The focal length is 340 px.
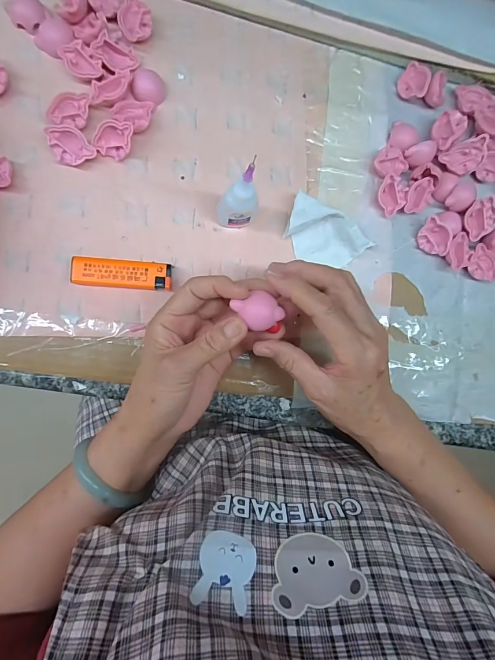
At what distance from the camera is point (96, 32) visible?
0.923ft

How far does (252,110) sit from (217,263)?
0.489 ft

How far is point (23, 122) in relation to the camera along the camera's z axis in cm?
29.1

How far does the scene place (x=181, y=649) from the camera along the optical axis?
15.3 cm

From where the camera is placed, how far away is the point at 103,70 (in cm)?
28.9

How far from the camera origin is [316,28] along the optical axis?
321 mm

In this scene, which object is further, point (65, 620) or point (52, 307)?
point (52, 307)

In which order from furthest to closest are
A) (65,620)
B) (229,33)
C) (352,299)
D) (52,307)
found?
(229,33)
(52,307)
(352,299)
(65,620)

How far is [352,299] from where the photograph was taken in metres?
0.234

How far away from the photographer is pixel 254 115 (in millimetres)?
320

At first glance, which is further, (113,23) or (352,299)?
(113,23)

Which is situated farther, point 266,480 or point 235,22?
point 235,22

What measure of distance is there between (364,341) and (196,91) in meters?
0.272

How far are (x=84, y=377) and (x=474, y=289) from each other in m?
0.385

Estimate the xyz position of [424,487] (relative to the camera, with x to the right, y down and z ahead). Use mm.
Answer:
(140, 125, 271)

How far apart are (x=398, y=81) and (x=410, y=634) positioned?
1.442 feet

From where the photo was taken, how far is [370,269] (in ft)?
1.091

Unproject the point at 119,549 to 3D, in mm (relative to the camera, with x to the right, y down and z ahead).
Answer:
(-75, 128, 200)

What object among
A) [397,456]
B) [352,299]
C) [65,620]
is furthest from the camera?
[397,456]

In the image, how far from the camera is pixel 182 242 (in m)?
0.307

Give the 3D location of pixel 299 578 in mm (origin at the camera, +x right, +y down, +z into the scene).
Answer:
(29, 139, 192)

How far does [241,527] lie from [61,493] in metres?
0.142

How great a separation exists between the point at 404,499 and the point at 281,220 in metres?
0.250
